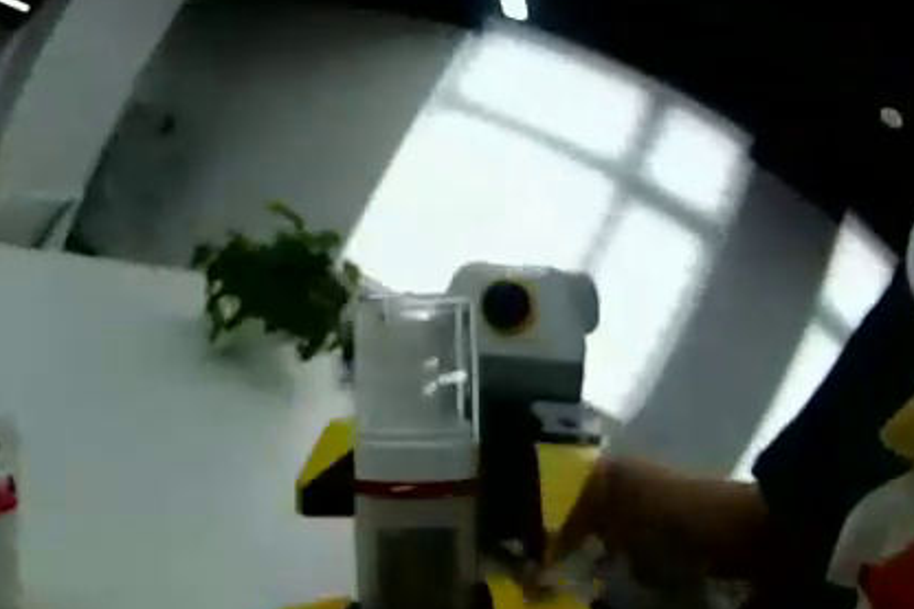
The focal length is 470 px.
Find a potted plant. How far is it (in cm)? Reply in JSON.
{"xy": [291, 284], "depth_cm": 93.0}
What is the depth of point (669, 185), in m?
1.990
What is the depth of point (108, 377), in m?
0.644
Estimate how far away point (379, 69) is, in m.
2.392
